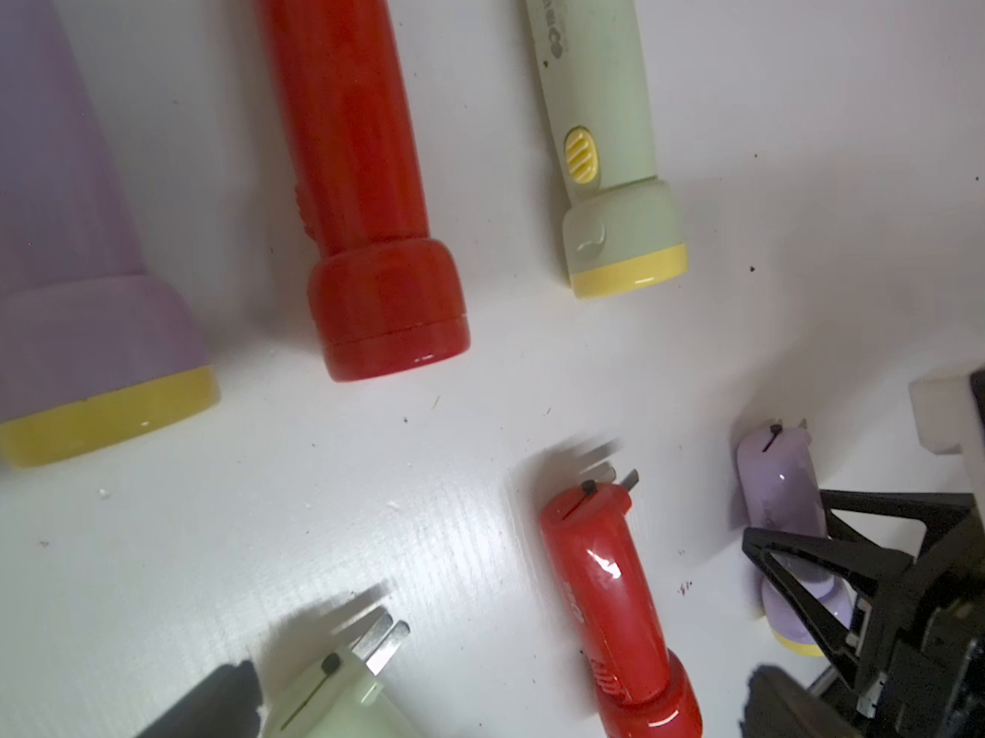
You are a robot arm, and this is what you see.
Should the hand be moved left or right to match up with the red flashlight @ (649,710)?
Right
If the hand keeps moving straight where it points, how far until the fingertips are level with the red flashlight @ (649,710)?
About 7.6 centimetres
